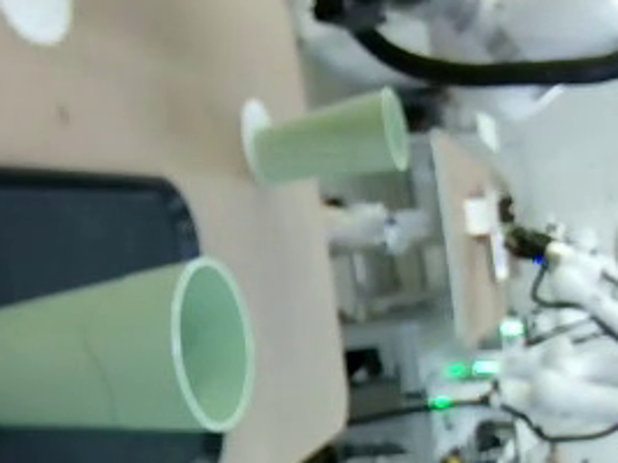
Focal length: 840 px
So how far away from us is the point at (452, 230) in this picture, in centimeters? 216.9 cm
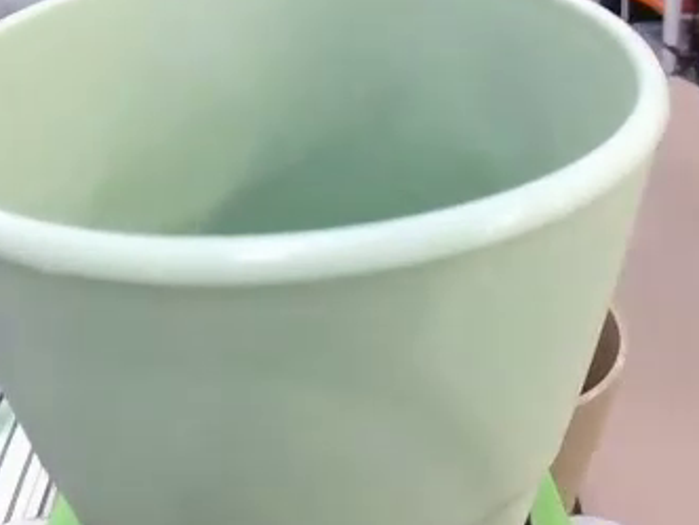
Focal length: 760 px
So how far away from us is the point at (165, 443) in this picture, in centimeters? 6.9 cm
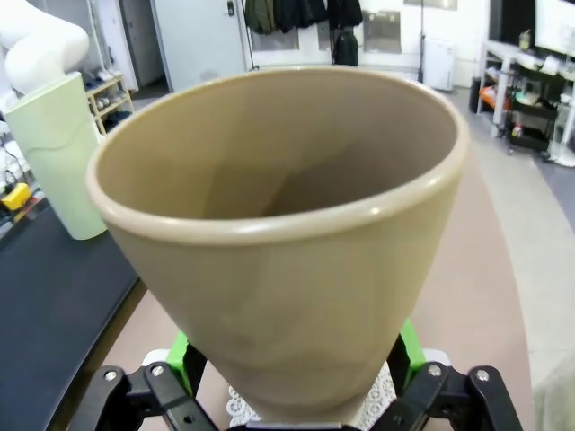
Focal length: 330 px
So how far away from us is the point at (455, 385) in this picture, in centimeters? 8.9 cm
